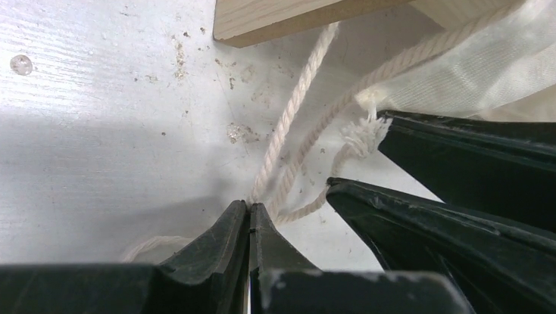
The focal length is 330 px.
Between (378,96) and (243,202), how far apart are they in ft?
0.225

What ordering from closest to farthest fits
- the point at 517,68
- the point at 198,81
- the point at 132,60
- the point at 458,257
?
1. the point at 458,257
2. the point at 517,68
3. the point at 132,60
4. the point at 198,81

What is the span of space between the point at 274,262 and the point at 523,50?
0.099 meters

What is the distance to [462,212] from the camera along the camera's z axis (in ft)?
0.316

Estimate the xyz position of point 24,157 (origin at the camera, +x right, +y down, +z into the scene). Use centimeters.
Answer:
(-9.5, 0.0, 11.7)

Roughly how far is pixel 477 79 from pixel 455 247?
0.057 metres

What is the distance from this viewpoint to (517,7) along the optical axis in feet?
0.305

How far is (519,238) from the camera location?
88 mm

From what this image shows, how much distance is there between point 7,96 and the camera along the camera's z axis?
0.112 meters

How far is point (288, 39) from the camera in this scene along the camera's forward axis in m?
0.195

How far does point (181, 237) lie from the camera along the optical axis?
0.161 meters

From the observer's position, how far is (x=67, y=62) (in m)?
0.123

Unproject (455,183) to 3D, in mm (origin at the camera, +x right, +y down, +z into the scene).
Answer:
(69, 10, 131)

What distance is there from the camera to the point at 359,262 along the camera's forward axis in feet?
0.872

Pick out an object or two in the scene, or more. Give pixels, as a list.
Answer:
- white cord [292,110]

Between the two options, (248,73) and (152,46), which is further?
(248,73)

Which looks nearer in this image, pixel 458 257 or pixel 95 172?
pixel 458 257

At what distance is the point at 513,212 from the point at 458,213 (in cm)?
4.5
